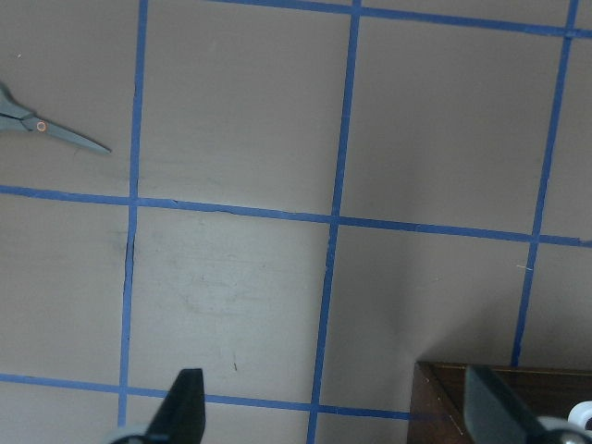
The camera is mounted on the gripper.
Work out how far the surface at 552,254 is from the camera's viewpoint. In cm, please. Use a full sentence.
Answer: In camera coordinates, the surface at 552,254 has a depth of 51.5 centimetres.
What's the depth to the surface at 546,390? In cm, please. Use a full sentence.
Answer: The estimated depth of the surface at 546,390 from the camera is 47.1 centimetres.
how far is the surface at 410,304 from the surface at 6,59 in real life
In cm, please. Use a full sentence.
Answer: From the surface at 6,59 to the surface at 410,304 it is 56.0 centimetres.
100 centimetres — is the surface at 6,59 closer than that to the camera?
Answer: Yes.
Please tell me the depth of the surface at 334,409 as seen from the camera. In cm, please. Use a full sentence.
Answer: From the lens, the surface at 334,409 is about 53.7 centimetres away.
Give me the range from the camera to the surface at 98,129. In cm, please. Use a full sentence.
Answer: The distance from the camera to the surface at 98,129 comes out to 50.3 centimetres.
Checking: how far is the surface at 247,224 from my camera right now? In cm, please. Use a full sentence.
Answer: By my estimate, the surface at 247,224 is 51.4 centimetres from the camera.
